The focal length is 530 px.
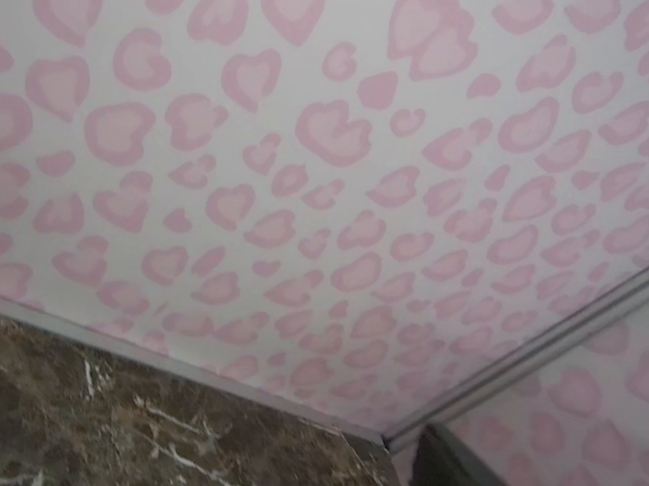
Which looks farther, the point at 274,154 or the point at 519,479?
the point at 519,479

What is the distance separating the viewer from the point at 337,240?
0.697m

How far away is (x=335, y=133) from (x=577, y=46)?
266 millimetres

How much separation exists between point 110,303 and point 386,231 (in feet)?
1.182

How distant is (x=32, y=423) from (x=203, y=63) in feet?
1.232

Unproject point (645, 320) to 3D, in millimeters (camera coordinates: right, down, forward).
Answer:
(461, 95, 972)

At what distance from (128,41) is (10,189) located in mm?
194

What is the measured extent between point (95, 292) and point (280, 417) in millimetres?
364

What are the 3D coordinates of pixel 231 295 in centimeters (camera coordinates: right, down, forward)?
(-12.6, 6.4, 70.3)

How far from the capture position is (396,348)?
3.020ft

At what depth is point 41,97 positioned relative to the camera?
422 millimetres

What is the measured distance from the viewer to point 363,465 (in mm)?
966

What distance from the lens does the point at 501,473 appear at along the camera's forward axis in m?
1.023

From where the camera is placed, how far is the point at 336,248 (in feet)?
2.323

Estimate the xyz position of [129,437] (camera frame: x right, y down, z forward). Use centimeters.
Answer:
(-22.4, 20.5, 59.9)

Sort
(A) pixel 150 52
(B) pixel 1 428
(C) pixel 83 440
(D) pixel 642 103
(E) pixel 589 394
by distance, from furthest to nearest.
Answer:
(E) pixel 589 394 > (D) pixel 642 103 > (C) pixel 83 440 > (B) pixel 1 428 > (A) pixel 150 52

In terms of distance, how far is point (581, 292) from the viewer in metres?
0.961

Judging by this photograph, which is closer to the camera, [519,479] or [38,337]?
[38,337]

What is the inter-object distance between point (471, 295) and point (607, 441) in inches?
11.21

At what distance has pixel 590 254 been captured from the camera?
0.894 m

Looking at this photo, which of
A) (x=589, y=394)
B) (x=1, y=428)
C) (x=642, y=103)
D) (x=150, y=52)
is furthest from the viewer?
(x=589, y=394)

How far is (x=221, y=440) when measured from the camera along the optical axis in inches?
28.31
